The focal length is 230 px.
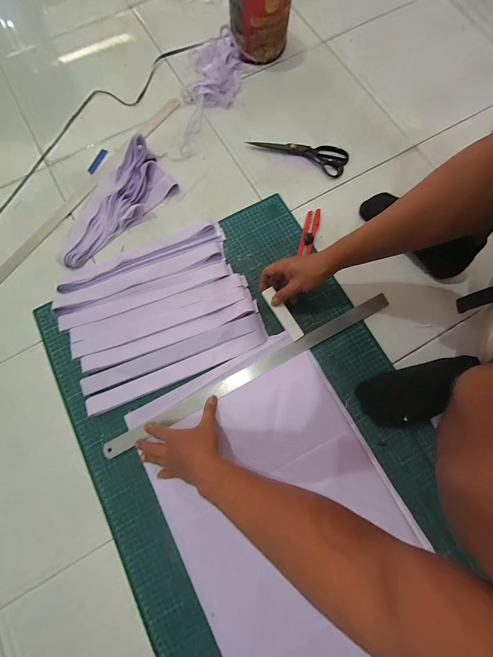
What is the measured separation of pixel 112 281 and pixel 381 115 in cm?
75.7

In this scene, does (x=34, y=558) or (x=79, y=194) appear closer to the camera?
(x=34, y=558)

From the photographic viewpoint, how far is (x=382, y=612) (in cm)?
16.7

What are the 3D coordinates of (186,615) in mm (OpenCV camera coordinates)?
(-100, 476, 388)

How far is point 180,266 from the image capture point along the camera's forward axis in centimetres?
49.8

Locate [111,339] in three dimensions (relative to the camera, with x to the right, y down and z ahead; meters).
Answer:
(-0.268, 0.022, 0.467)

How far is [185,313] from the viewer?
475 mm

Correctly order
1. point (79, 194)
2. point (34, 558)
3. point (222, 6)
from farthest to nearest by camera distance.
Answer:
point (222, 6) → point (79, 194) → point (34, 558)

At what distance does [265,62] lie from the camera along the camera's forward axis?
2.044ft

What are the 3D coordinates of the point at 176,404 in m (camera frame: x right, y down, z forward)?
(-0.134, 0.146, 0.447)

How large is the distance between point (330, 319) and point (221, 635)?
0.572 m

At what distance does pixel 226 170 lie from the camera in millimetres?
569

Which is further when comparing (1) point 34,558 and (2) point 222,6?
(2) point 222,6

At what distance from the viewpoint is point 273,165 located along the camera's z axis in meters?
0.564

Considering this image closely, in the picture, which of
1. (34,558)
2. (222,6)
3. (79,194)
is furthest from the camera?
(222,6)

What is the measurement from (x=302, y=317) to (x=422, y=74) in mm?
881

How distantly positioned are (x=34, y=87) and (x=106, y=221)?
1784 mm

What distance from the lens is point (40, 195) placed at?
0.561 metres

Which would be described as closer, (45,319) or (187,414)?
(187,414)

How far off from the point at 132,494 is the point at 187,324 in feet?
1.067

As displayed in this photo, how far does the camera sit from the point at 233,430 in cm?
43.4

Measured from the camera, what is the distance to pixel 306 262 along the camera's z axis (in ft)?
1.347

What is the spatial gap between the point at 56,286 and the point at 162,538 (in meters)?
0.530
